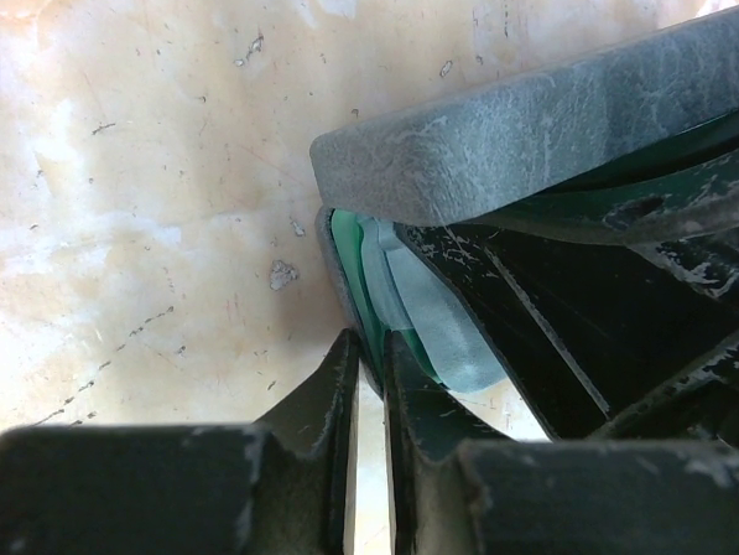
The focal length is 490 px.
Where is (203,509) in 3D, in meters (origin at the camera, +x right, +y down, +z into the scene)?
(-0.011, 0.015, 0.031)

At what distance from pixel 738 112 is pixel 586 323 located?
0.048m

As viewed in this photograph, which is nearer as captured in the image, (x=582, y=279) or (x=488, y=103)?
(x=488, y=103)

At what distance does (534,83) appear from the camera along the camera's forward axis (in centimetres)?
7.1

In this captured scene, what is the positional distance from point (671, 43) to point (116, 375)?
0.484 feet

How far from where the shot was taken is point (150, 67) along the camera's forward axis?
5.08 inches

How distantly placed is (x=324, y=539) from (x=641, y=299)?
0.229 feet

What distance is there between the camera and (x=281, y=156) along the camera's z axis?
0.143 meters

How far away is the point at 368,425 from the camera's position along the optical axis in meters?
0.161

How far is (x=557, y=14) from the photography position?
0.169 m

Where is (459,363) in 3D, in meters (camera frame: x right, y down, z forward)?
(0.029, 0.028, 0.157)

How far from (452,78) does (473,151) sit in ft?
0.331

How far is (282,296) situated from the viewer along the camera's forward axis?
14.7cm

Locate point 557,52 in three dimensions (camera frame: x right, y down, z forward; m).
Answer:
(0.067, -0.080, 0.171)

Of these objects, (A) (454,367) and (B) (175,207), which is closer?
(B) (175,207)

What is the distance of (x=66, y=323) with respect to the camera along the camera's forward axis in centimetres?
12.9

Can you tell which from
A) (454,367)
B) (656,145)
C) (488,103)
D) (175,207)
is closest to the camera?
(488,103)

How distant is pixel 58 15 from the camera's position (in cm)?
12.1

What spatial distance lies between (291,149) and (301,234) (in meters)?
0.025

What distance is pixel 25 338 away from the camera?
0.126 m

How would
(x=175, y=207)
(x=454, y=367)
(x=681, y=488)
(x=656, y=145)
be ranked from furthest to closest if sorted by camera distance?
(x=454, y=367) → (x=175, y=207) → (x=656, y=145) → (x=681, y=488)

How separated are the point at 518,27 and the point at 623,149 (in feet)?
0.352

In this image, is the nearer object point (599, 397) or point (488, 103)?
point (488, 103)
